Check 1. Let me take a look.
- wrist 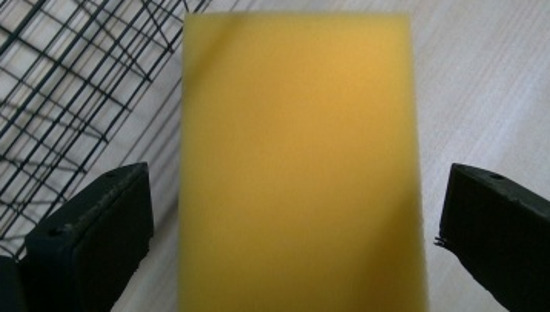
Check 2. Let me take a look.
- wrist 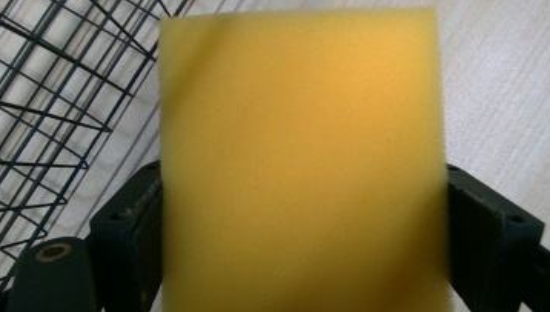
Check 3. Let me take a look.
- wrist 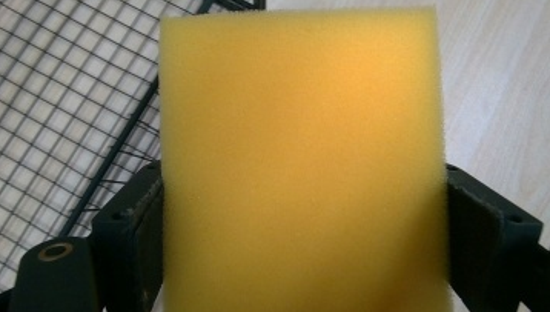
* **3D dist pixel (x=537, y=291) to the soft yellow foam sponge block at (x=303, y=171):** 1.9 inches
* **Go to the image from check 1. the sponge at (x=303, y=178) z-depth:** 3.7 inches
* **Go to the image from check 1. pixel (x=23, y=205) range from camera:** 4.5 inches
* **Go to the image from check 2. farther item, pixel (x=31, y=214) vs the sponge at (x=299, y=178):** pixel (x=31, y=214)
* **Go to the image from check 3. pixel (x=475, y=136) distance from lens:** 8.1 inches
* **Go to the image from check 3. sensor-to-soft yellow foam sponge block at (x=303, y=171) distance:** 2.8 inches
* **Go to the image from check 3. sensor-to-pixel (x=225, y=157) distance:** 2.9 inches
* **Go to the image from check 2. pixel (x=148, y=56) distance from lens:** 4.2 inches
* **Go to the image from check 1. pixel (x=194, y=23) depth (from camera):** 3.9 inches
